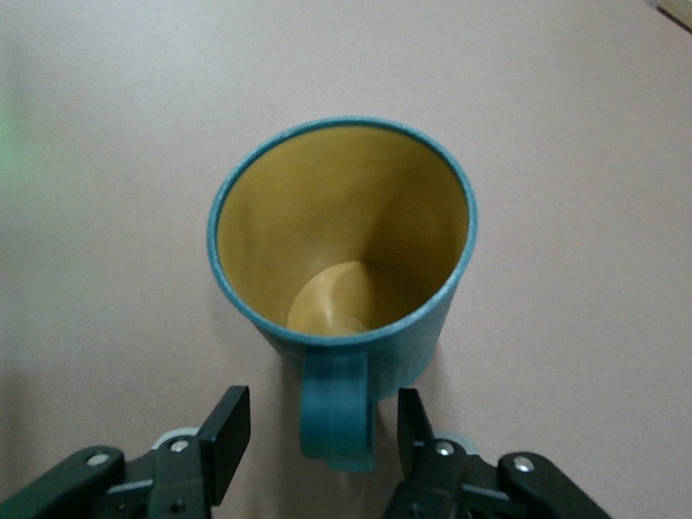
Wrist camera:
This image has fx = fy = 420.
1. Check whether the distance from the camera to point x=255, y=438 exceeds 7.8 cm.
Yep.
